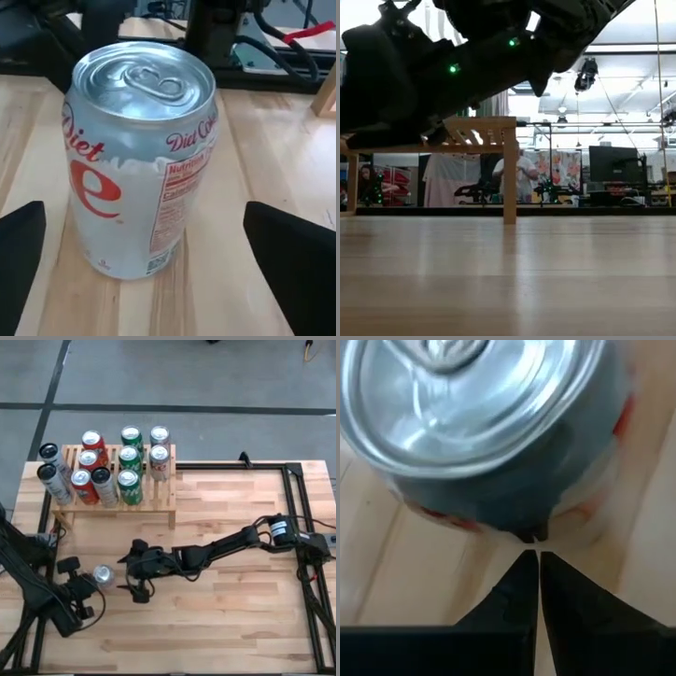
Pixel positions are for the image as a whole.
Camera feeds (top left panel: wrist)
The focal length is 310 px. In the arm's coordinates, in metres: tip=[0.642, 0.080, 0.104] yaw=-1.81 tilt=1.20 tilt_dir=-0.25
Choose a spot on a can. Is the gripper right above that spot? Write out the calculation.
Can: at (140, 168)
Going straight down, the gripper lands at: (138, 318)
Offset right in the picture ≈ -0.005 m
Offset up in the picture ≈ 0.012 m
Picture right, in the arm's axes = (cos(yaw), sin(yaw)) = (cos(-1.81), sin(-1.81)) = (-0.237, -0.972)
Picture up, in the arm's axes = (-sin(yaw), cos(yaw)) = (0.972, -0.237)
Move = offset right * picture right + offset up * picture up = -0.005 * (-0.237, -0.972) + 0.012 * (0.972, -0.237) = (0.013, 0.002) m
New position = tip + move = (0.642, 0.080) + (0.013, 0.002) = (0.655, 0.082) m
Distance to move = sqrt(0.013^2 + 0.002^2) = 0.013 m
Lined up (within 0.02 m)? 0.013 < 0.02, so yes
